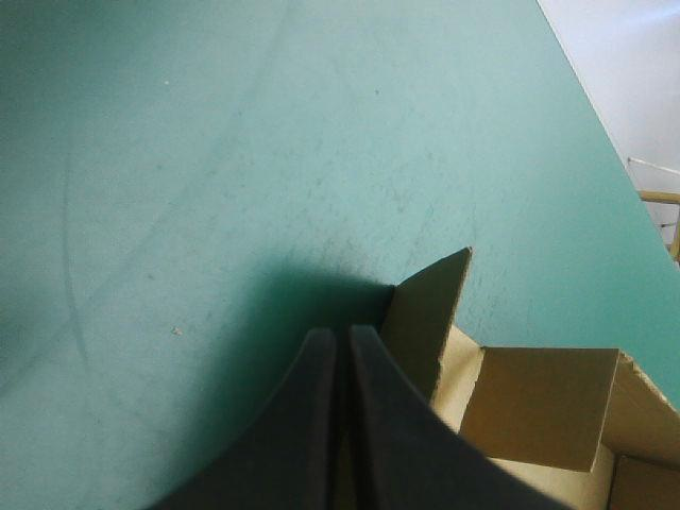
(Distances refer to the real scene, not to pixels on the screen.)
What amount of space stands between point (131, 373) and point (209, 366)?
0.124 feet

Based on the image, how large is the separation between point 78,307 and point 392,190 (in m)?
0.20

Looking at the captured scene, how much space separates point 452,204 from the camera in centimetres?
39.4

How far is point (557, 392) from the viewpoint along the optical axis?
29.6 centimetres

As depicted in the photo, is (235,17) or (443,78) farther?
(443,78)

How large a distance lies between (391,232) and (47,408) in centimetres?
21.6

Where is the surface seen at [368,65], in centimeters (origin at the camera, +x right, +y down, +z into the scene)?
(2.1, -10.7, 34.5)

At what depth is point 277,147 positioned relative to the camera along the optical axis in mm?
293

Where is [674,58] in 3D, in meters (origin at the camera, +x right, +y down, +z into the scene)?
(1.636, -0.824, 2.567)

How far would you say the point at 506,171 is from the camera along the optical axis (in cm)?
44.7

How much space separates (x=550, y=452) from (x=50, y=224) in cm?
26.5

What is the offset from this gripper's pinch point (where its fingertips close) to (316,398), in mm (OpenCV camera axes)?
(-5, -4, -34)

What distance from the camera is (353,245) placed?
32.5 cm

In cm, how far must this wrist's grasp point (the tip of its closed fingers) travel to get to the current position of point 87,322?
14.7

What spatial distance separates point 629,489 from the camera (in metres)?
0.46

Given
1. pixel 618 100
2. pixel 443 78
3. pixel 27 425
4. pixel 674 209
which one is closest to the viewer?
pixel 27 425

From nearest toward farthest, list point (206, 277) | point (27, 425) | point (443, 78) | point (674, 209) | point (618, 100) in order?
1. point (27, 425)
2. point (206, 277)
3. point (443, 78)
4. point (618, 100)
5. point (674, 209)

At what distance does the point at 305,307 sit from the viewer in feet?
0.98

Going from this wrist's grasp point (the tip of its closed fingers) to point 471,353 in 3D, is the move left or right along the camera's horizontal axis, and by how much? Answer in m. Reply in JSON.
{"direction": "right", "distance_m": 0.093}

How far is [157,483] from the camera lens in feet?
0.78

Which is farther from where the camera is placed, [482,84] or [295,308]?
[482,84]

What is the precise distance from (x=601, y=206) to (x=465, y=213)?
25.0cm

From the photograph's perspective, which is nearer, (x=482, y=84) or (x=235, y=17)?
(x=235, y=17)

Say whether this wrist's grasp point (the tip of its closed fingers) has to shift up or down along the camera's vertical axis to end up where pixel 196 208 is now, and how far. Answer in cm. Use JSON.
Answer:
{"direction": "up", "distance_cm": 4.1}

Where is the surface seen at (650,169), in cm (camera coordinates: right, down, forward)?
(146.9, -27.8, 247.9)

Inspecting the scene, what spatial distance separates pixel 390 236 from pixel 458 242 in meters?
0.07

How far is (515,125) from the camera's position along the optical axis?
463 millimetres
